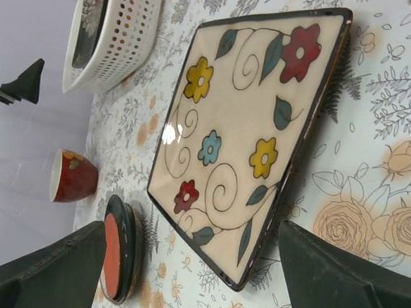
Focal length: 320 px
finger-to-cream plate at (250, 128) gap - 14.8 cm
